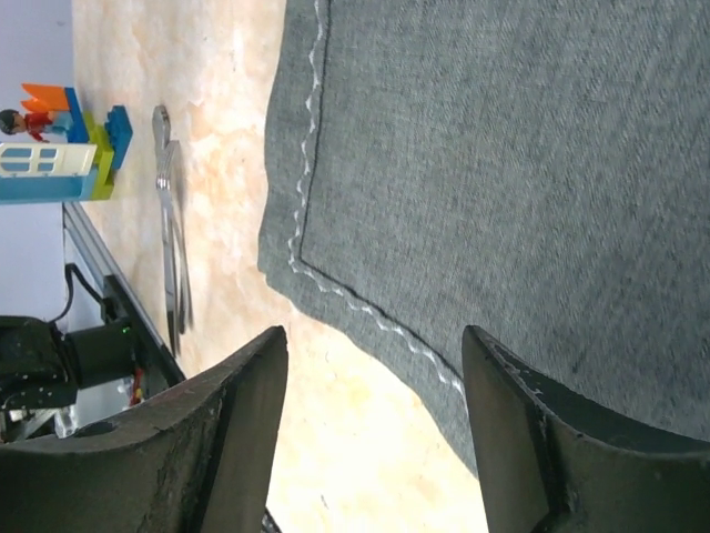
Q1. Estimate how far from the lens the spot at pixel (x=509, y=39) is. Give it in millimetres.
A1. It's 168 mm away.

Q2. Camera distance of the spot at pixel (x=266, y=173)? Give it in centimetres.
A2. 30.4 cm or so.

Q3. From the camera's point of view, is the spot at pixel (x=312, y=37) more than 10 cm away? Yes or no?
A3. Yes.

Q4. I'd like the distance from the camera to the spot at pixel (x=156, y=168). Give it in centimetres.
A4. Roughly 42.7 cm.

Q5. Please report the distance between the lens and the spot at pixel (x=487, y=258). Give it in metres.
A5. Somewhere near 0.189 m.

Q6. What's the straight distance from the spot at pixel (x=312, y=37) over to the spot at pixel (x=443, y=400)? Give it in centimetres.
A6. I get 19.3 cm.

